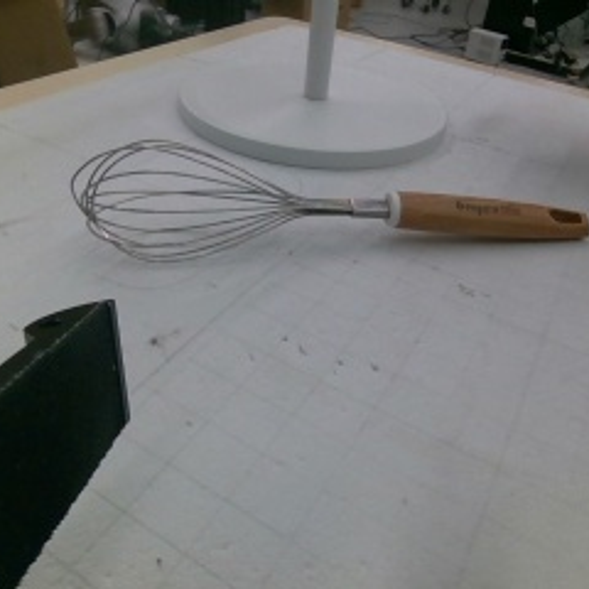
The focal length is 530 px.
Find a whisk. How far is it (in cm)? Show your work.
Location: (173, 202)
Edge pixels: (77, 201), (519, 201)
Span in the image = 519 - 77 = 442 px
Real span ~ 26.6 cm
Distance = focal length * real span / span in the image = 530 * 26.6 / 442 = 31.9 cm
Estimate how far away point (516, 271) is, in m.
0.281
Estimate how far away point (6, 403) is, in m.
0.062
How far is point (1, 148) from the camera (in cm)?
32.8
